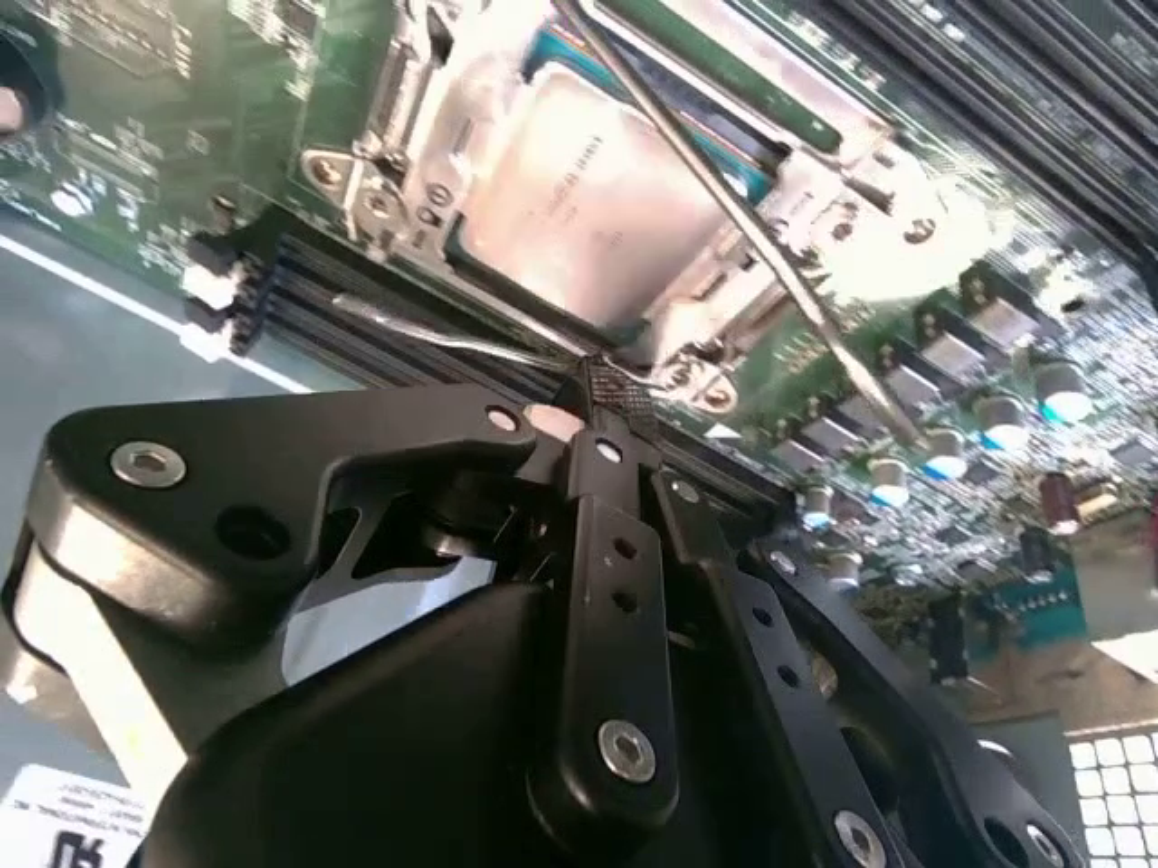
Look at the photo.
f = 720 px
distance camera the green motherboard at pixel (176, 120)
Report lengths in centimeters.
13.8 centimeters
